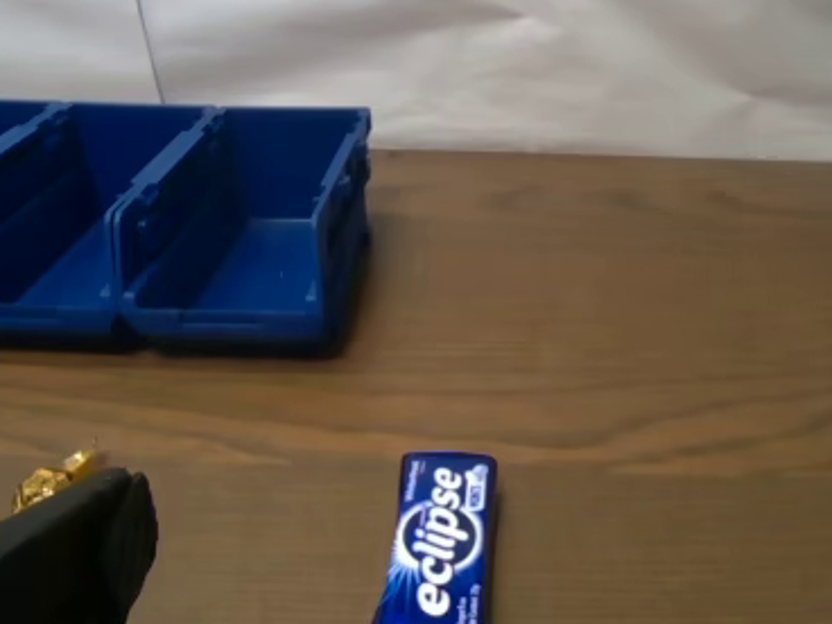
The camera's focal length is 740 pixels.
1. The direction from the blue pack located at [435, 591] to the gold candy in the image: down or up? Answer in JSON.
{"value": "up"}
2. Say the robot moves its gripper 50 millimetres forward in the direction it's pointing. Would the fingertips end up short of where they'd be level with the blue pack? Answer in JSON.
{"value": true}
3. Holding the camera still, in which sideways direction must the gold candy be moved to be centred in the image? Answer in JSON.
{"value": "right"}
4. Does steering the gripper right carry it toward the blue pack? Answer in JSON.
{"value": false}
